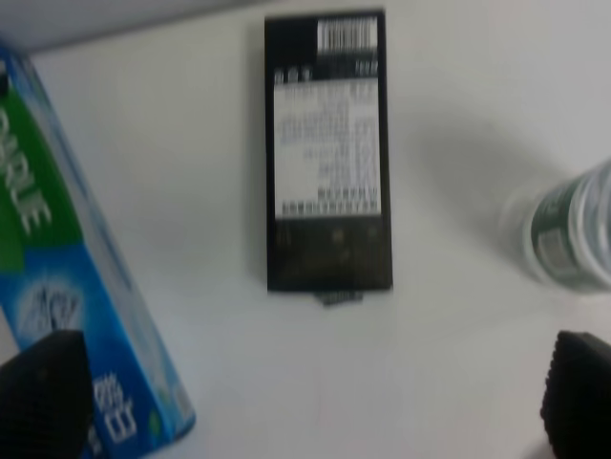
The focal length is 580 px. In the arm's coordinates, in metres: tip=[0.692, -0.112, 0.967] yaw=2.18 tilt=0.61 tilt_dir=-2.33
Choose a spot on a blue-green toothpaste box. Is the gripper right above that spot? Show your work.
Blue-green toothpaste box: at (64, 274)
Spot straight below the gripper: (353, 356)
Offset right in the picture: about -0.147 m
Offset up in the picture: about 0.043 m
Picture right, in the arm's axes = (cos(yaw), sin(yaw)) = (cos(2.18), sin(2.18)) = (-0.572, 0.820)
Picture up, in the arm's axes = (-sin(yaw), cos(yaw)) = (-0.820, -0.572)
Move = offset right * picture right + offset up * picture up = -0.147 * (-0.572, 0.820) + 0.043 * (-0.820, -0.572) = (0.049, -0.145) m
Target = tip + move = (0.692, -0.112) + (0.049, -0.145) = (0.741, -0.257) m
Length of the move = sqrt(0.049^2 + (-0.145)^2) = 0.153 m
Lined up (within 0.02 m)? 0.153 >= 0.02, so no
